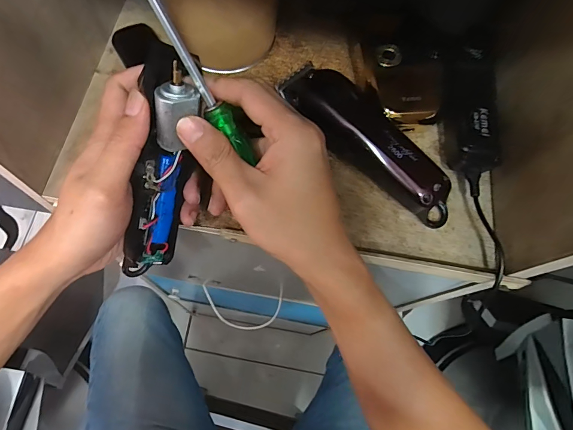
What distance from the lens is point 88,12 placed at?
1.020 feet

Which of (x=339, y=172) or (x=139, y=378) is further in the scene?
(x=139, y=378)

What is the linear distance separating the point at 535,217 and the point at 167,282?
60.5 cm

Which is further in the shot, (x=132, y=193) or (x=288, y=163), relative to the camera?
(x=132, y=193)

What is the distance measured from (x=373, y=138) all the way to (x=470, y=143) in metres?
0.082

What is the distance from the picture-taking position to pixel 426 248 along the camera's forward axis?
31.0 centimetres

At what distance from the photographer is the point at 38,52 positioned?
0.829ft

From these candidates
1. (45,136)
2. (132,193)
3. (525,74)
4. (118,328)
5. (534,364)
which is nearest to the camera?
(132,193)

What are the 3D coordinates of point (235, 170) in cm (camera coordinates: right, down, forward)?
(-3.3, -2.8, 22.7)

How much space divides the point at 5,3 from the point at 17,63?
0.121 ft

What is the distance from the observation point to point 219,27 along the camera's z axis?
30.0 centimetres

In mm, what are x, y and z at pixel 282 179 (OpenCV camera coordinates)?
(-3, -22, 222)

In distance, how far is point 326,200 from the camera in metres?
0.231

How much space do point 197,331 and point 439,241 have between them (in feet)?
3.098

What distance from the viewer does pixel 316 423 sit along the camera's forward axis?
0.565 metres

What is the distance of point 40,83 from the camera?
26.3 centimetres

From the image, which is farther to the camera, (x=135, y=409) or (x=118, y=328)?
(x=118, y=328)

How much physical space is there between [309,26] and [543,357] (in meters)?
0.724

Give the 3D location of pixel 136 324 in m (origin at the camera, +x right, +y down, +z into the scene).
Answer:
(-0.259, 0.188, 0.601)

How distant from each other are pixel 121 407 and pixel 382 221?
46.5 cm

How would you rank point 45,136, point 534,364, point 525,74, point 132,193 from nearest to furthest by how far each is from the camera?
point 132,193 → point 45,136 → point 525,74 → point 534,364

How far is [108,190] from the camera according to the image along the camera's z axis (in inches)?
8.53

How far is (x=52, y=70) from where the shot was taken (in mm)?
272
